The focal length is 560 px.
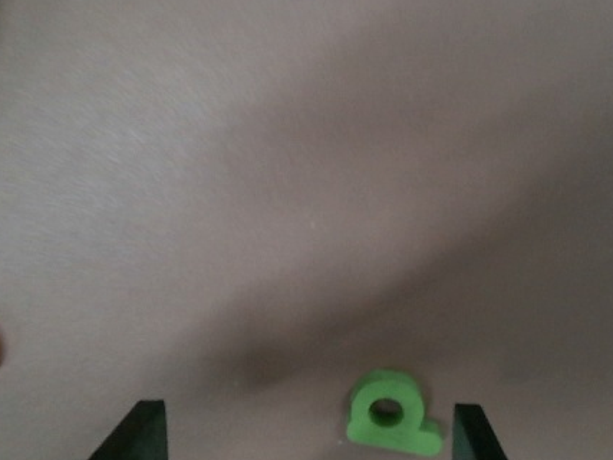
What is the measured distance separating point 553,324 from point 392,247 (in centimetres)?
6.0

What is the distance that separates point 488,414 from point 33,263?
0.521ft

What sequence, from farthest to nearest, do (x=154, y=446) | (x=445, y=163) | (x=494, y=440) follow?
(x=445, y=163)
(x=154, y=446)
(x=494, y=440)

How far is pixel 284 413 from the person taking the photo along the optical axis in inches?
7.52

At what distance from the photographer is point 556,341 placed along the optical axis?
18.1 centimetres

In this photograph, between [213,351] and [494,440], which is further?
[213,351]

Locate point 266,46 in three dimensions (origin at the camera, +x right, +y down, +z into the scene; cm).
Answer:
(-1.2, -5.5, 16.8)

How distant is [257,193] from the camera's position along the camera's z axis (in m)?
0.18

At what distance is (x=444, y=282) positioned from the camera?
179mm

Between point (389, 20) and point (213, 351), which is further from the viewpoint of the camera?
point (213, 351)

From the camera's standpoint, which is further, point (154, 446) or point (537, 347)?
point (537, 347)

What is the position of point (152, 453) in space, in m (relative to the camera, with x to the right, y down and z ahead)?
(-0.039, 0.058, 0.147)

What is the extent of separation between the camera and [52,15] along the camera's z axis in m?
0.17

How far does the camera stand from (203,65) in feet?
0.56

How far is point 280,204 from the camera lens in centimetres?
17.7

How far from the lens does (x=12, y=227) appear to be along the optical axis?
183 mm

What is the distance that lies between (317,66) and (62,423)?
14.6 centimetres

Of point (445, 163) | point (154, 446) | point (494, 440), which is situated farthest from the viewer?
point (445, 163)

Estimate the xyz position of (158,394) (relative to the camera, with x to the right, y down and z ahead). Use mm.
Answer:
(-49, 55, 192)

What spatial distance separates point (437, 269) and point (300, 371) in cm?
5.7

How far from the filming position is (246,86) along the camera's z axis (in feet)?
0.56

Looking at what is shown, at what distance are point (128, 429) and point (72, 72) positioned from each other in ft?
0.34

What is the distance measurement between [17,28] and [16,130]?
0.03 metres
